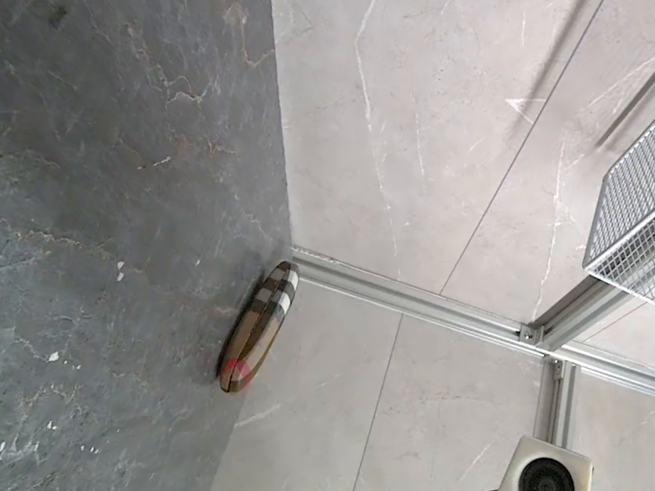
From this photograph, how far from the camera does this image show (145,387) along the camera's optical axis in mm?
397

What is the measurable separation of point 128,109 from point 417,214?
0.42 m

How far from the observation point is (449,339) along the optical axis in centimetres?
84.3

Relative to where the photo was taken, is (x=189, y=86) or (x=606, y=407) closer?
(x=189, y=86)

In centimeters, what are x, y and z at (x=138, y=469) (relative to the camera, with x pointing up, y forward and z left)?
(-15.8, 43.1, 13.3)

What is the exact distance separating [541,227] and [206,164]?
37.8 centimetres

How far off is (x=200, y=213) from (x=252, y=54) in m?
0.11

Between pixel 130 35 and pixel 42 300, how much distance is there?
0.11 meters

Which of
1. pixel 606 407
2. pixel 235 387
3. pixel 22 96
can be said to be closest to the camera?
pixel 22 96

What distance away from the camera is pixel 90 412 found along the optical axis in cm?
33.2

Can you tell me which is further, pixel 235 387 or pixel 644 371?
pixel 644 371

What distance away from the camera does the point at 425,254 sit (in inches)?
28.87

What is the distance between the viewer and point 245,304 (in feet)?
1.95

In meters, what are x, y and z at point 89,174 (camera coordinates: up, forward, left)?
(0.028, 0.263, 0.097)

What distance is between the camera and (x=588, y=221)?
532 mm

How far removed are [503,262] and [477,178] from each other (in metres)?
0.18

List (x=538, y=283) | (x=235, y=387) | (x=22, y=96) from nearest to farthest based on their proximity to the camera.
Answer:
(x=22, y=96), (x=235, y=387), (x=538, y=283)

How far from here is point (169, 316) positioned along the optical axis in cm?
40.0

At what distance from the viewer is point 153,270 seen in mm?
355

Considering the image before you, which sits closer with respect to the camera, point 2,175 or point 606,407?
point 2,175

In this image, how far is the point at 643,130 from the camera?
1.249ft

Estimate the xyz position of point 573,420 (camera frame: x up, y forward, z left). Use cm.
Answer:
(-26.6, 77.1, -39.6)

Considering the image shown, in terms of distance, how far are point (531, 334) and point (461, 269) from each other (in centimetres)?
19.1
